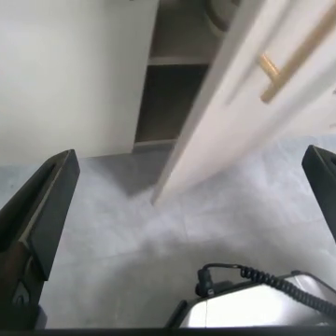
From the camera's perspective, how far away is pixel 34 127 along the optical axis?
0.546 meters

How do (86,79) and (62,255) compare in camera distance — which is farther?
(62,255)

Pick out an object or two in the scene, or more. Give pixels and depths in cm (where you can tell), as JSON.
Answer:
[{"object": "grey floor", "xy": [116, 224], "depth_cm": 74.0}, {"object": "shelf", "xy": [175, 61]}]

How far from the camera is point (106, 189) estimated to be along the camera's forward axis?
0.753 metres

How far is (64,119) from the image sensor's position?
54.5 cm

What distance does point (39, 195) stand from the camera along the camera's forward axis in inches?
4.22

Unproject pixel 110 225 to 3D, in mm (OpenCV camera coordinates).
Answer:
(-138, 138, 736)

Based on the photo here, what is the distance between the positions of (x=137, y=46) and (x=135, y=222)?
1.468 feet

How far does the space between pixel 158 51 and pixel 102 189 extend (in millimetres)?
380

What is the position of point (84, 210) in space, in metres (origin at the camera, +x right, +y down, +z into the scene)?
(-0.200, 0.101, 0.732)

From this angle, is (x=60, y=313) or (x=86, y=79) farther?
(x=60, y=313)

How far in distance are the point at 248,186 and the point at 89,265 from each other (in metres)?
0.463

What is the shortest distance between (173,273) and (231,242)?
0.557 ft

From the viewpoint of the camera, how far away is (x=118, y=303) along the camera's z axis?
2.275ft

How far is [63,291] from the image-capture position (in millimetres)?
677

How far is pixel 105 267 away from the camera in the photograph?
71.0cm

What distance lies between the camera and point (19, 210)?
3.90 inches

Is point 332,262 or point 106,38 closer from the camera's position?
point 106,38
